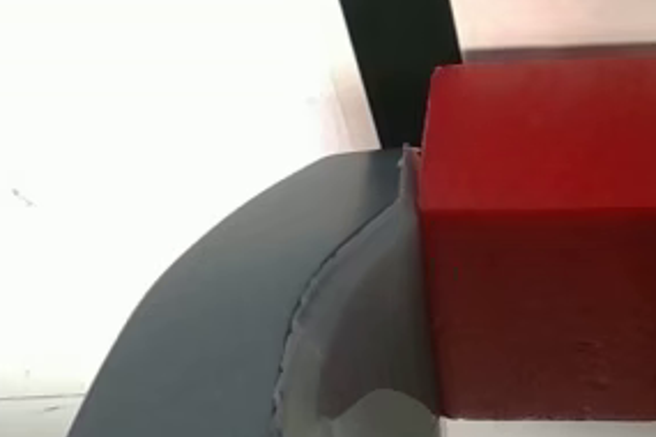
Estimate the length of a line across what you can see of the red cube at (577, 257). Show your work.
Physical size ≈ 5.3 cm
Endpoints: (577, 60), (577, 417)
Size in the image = 417 - 60 = 357 px
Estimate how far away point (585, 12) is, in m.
0.15
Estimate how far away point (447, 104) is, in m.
0.13
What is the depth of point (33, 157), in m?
0.18
